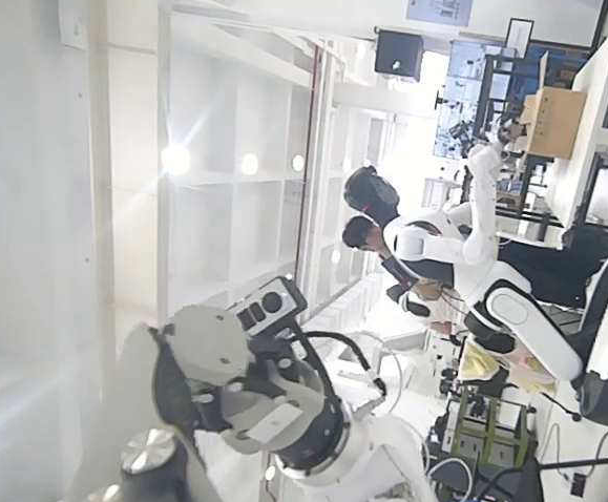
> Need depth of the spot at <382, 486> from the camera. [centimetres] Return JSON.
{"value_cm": 37.9}
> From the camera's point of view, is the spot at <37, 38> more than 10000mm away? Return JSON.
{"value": false}
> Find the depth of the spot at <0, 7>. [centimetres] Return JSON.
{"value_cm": 395.4}
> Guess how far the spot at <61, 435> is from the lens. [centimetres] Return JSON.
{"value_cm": 478.1}
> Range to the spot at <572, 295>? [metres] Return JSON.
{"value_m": 1.816}
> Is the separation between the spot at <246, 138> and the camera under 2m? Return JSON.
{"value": false}
